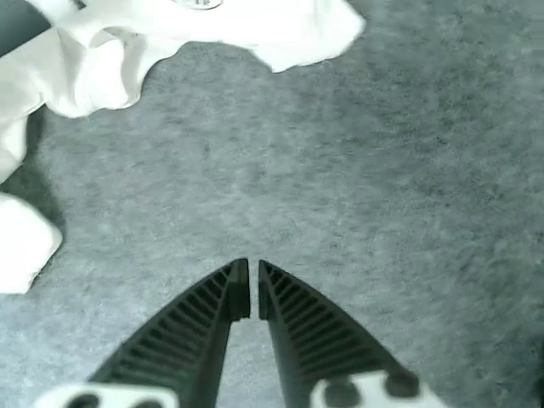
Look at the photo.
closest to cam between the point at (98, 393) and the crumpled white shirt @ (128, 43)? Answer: The point at (98, 393)
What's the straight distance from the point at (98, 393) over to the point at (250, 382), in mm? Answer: 194mm
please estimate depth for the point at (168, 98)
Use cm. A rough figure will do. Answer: 23cm
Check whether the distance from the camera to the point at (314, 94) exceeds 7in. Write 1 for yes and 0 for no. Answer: 1
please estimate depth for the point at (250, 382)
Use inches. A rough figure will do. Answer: 10in
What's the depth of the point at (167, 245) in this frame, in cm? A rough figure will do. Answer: 24cm
